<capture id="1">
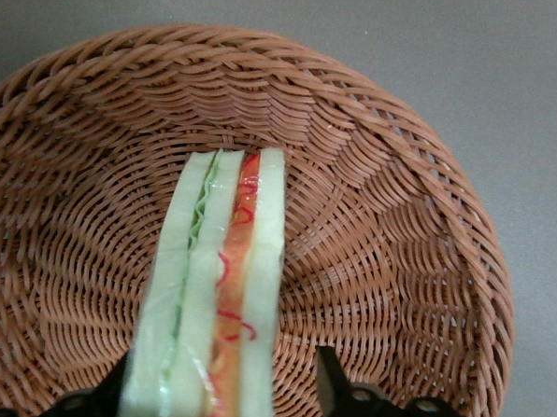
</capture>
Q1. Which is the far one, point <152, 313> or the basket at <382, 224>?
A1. The basket at <382, 224>

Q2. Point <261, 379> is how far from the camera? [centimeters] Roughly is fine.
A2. About 12 centimetres

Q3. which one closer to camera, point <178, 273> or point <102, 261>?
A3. Point <178, 273>

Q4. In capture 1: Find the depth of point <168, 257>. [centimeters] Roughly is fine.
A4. About 14 centimetres

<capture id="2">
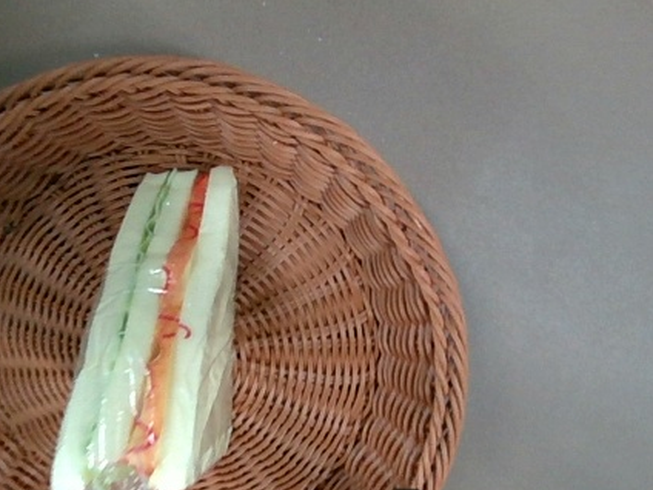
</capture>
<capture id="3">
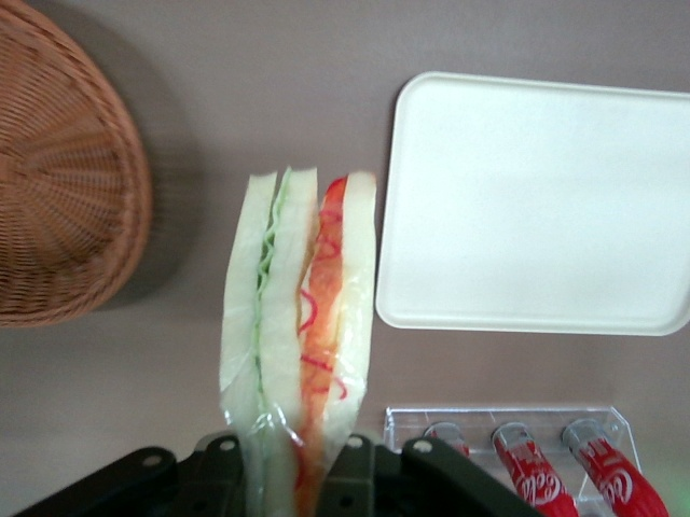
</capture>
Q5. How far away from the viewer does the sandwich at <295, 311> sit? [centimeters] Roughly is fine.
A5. About 12 centimetres

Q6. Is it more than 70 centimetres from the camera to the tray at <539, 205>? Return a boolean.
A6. False

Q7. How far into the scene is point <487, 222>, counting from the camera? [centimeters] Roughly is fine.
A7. About 44 centimetres

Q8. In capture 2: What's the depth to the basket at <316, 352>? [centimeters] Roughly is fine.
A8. About 31 centimetres

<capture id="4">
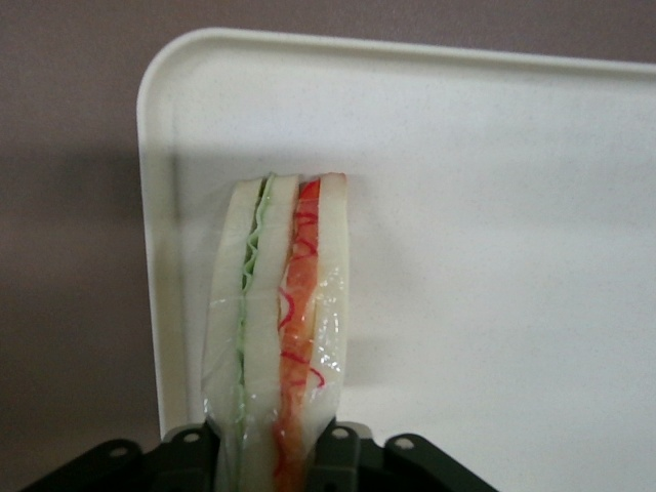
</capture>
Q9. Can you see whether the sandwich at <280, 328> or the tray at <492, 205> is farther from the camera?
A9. The tray

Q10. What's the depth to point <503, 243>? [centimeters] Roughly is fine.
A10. About 19 centimetres

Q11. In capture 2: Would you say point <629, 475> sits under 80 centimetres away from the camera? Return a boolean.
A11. True

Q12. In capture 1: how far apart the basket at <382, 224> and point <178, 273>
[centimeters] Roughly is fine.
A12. About 11 centimetres

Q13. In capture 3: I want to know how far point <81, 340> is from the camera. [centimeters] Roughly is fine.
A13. About 47 centimetres

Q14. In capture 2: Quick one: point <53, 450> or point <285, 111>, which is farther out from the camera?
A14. Point <53, 450>

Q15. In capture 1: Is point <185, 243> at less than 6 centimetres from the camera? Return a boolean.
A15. False

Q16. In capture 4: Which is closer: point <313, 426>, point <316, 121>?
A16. Point <313, 426>

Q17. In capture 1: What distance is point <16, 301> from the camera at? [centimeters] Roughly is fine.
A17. About 21 centimetres

